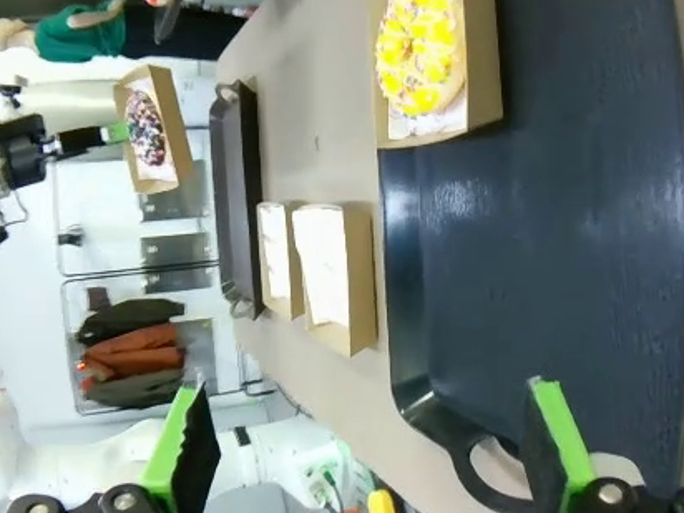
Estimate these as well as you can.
The z-distance from the camera to the point at (x=279, y=289) is 0.824 m.
Of the point at (x=673, y=254) and the point at (x=475, y=30), the one nearer the lens is the point at (x=673, y=254).
The point at (x=88, y=376) sits 4.029 m from the camera.
From the viewpoint, the point at (x=241, y=83) is farther than the point at (x=478, y=321) by approximately 0.504 m.
The point at (x=656, y=298) appears at a camera distance of 0.262 m.
